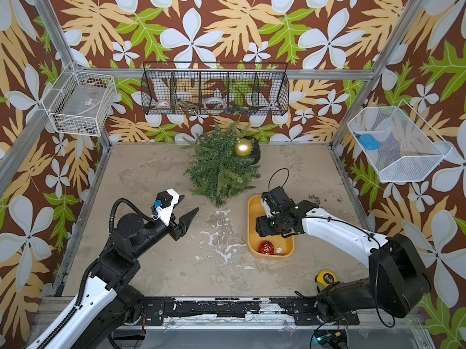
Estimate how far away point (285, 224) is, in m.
0.655
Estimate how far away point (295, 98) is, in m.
1.068
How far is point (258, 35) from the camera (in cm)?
85.0
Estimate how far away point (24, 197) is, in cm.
70.2
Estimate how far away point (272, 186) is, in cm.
106.9
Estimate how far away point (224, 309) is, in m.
0.764
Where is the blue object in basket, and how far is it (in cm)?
(368, 140), 87.7 cm
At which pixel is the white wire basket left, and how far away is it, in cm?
(79, 102), 87.0 cm
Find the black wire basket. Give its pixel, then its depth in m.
(245, 88), 0.991 m
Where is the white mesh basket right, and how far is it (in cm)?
(410, 151), 79.2 cm
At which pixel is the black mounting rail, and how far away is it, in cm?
(212, 310), 76.4 cm
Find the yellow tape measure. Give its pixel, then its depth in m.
(323, 277), 0.801 m
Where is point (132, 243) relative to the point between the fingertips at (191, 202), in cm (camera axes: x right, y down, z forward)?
-12.0, 6.8, -15.5
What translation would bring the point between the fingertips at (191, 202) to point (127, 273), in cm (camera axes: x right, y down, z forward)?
-13.1, 13.6, -15.3
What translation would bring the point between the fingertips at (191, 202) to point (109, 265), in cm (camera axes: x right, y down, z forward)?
-17.3, 11.9, -15.2
